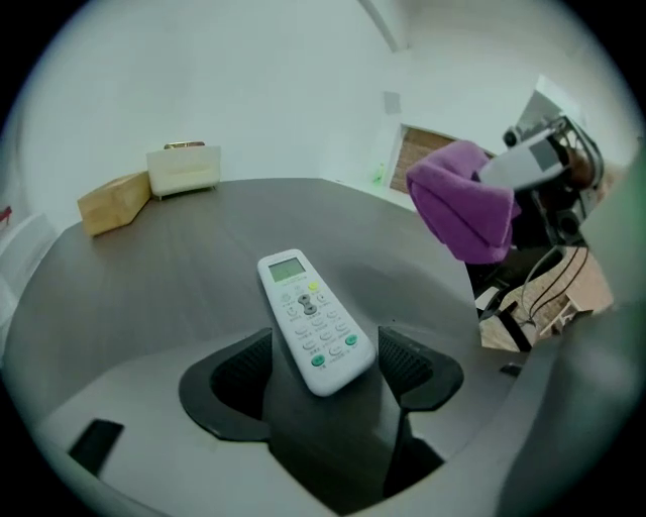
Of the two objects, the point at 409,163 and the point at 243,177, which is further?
the point at 409,163

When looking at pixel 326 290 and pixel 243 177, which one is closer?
pixel 326 290

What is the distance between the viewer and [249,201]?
1.100 feet

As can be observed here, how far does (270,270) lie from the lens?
13.4cm

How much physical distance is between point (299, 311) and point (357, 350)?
1.99 inches

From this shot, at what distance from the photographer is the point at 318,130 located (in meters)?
0.696

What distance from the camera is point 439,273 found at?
227mm

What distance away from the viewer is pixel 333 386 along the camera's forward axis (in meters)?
0.070

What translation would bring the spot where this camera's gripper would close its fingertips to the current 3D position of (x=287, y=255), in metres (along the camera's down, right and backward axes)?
(-0.053, -0.048, -0.042)

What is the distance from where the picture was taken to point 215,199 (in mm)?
320

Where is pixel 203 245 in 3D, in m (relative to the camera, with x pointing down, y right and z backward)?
(-0.014, -0.164, -0.171)

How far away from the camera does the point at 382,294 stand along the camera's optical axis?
16.3 centimetres

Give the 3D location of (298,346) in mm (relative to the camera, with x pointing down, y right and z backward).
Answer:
(55, -17, -83)

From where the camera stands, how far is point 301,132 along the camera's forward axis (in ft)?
2.088

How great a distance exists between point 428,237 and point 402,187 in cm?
128.8

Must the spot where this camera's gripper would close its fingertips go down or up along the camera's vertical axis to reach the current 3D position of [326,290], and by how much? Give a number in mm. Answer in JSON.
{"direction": "up", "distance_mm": 23}

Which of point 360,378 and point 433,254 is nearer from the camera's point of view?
point 360,378

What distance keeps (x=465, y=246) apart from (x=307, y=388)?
14.7cm

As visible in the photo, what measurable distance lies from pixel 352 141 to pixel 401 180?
0.704 metres

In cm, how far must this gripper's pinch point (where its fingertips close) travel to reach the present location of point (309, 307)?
2.6

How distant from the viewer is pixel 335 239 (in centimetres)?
25.0

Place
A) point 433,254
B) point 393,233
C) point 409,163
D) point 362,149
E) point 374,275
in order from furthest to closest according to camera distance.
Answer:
point 409,163 → point 362,149 → point 393,233 → point 433,254 → point 374,275

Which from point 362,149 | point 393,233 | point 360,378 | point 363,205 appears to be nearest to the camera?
point 360,378

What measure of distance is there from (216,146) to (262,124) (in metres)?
0.291

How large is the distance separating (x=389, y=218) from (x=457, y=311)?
1.102 feet

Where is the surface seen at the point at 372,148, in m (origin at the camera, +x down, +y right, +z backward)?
(-0.942, 0.407, -1.147)

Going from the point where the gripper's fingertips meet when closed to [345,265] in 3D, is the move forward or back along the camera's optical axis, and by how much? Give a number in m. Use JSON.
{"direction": "forward", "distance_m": 0.086}
